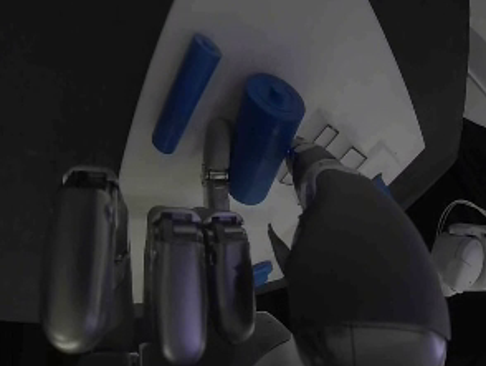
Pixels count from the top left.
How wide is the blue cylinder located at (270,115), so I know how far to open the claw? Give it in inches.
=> About 1.1 inches.
